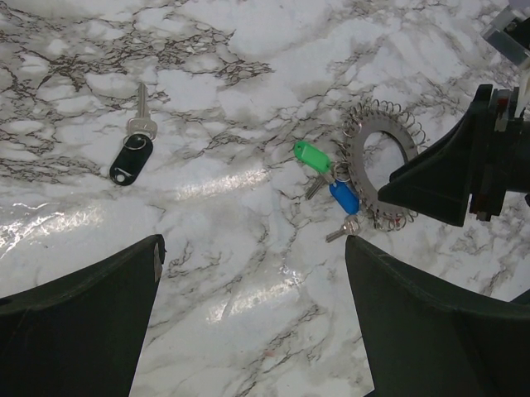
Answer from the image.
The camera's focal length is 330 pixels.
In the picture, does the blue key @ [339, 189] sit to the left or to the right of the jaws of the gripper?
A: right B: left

A

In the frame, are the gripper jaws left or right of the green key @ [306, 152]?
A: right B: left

B

